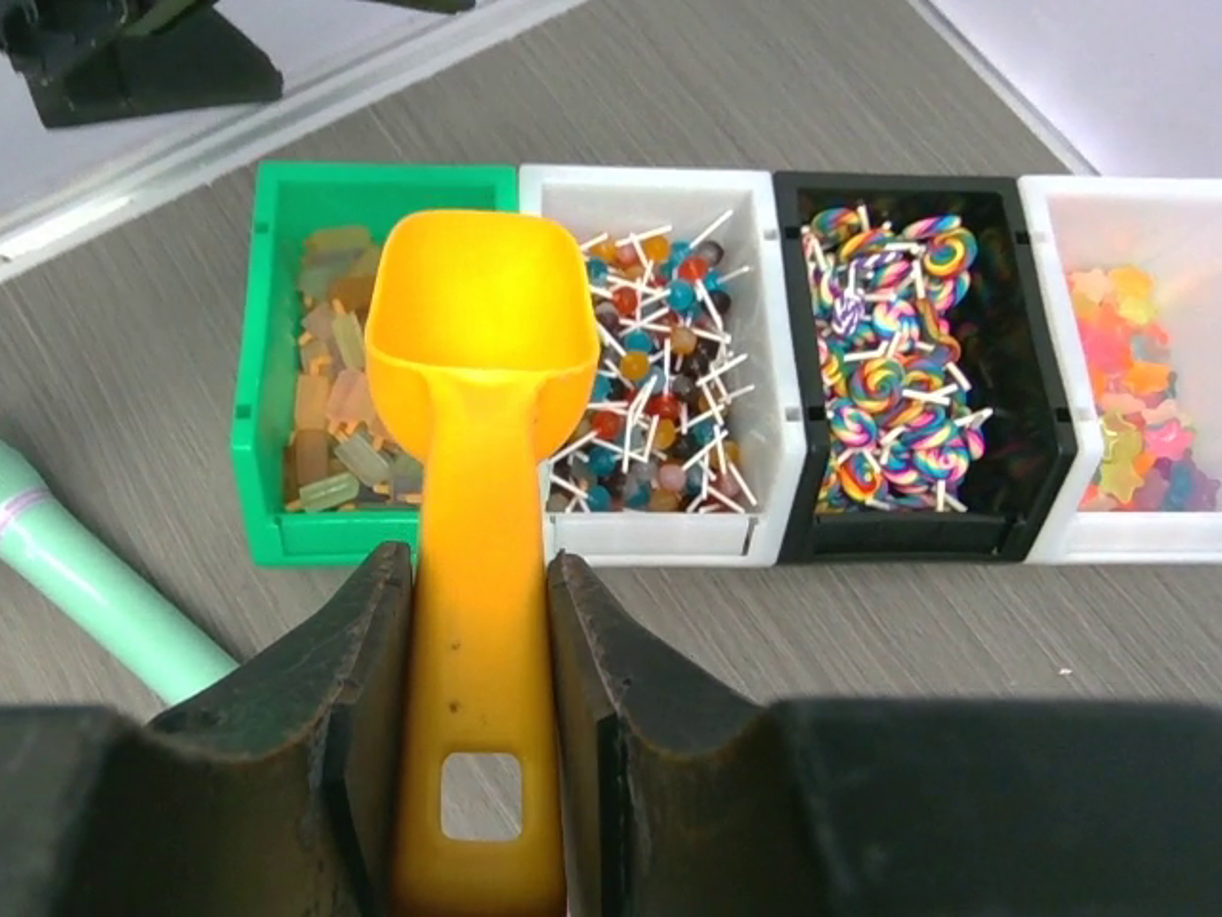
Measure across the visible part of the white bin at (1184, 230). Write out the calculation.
Actual span: about 18.3 cm
Opposite edges: (1166, 180), (1175, 562)
Apparent span = sqrt((1175 - 1166)^2 + (562 - 180)^2) = 382 px
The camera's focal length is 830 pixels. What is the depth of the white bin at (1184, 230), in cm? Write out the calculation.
Distance = focal length * actual span / apparent span = 830 * 18.3 / 382 = 39.8 cm
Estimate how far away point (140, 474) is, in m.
0.412
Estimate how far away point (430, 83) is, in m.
0.488
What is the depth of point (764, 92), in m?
0.496
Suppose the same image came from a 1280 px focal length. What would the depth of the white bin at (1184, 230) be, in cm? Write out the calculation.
Distance = focal length * actual span / apparent span = 1280 * 18.3 / 382 = 61.3 cm
